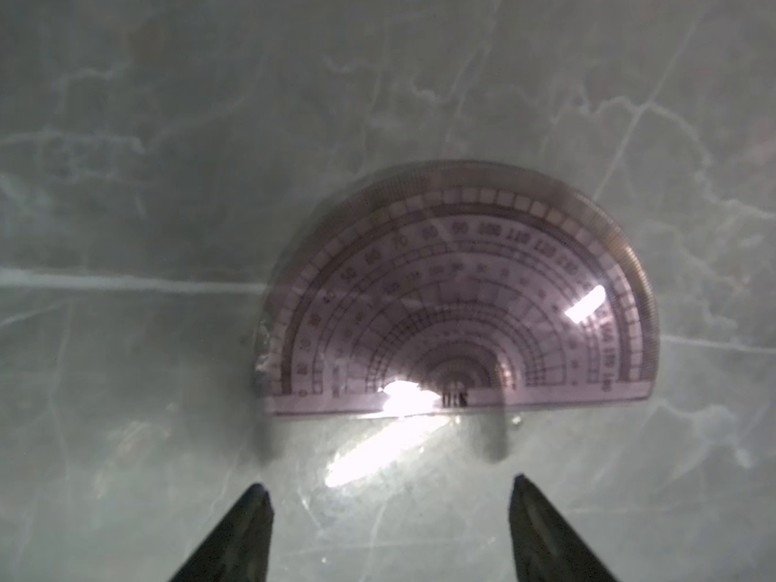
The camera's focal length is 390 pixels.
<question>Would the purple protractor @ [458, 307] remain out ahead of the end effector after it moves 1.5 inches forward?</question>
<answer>no</answer>
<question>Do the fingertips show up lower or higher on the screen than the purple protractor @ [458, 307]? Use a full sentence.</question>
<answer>The fingertips are lower in the photo.</answer>
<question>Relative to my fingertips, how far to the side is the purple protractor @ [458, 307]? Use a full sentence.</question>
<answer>I need to move sideways to line up with the purple protractor @ [458, 307], and the move is 1.8 centimetres right.</answer>
